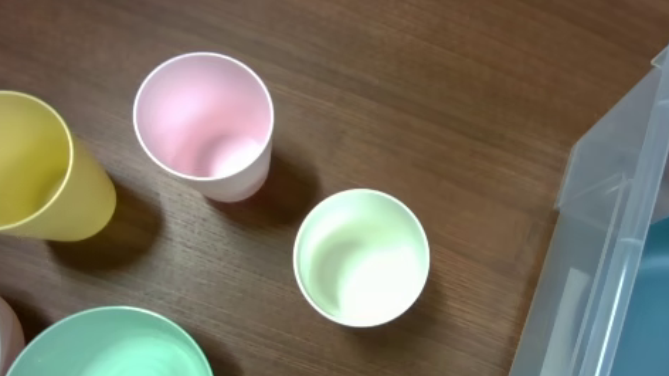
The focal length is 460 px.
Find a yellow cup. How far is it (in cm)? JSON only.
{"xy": [17, 182], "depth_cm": 29.8}
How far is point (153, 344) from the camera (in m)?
0.31
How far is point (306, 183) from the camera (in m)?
0.35
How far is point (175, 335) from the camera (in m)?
0.30
